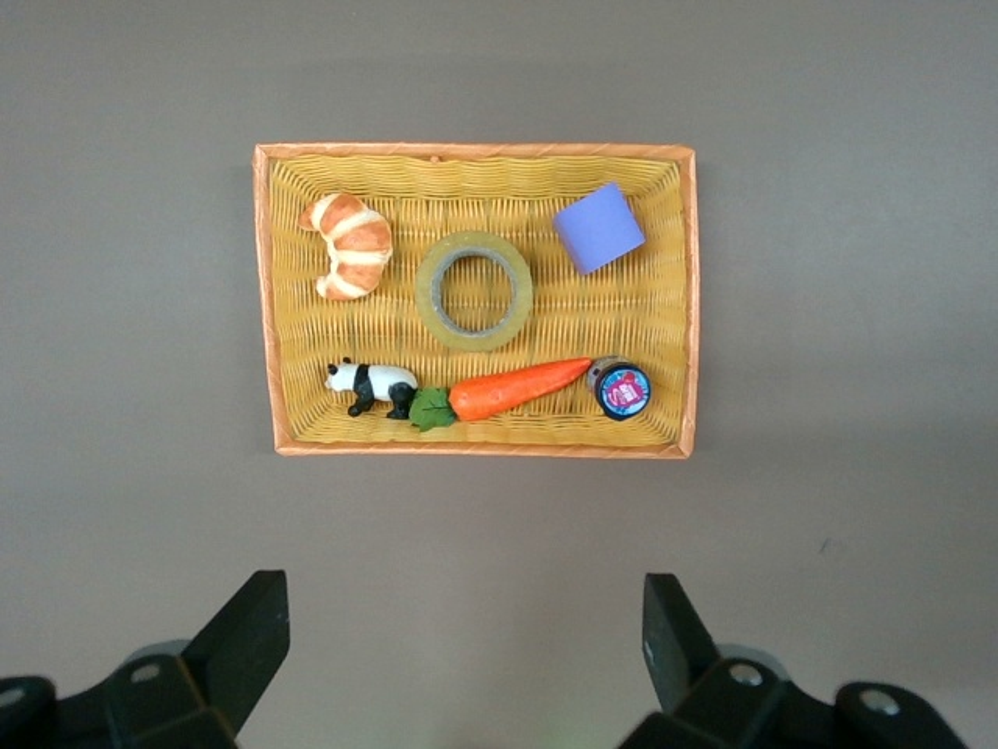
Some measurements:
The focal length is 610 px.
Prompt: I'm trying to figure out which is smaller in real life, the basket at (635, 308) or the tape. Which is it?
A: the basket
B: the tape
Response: B

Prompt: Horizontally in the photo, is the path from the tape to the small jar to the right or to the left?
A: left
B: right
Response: B

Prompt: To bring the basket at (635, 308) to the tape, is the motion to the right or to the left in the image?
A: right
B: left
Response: B

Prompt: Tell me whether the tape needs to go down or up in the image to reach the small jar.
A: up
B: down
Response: B

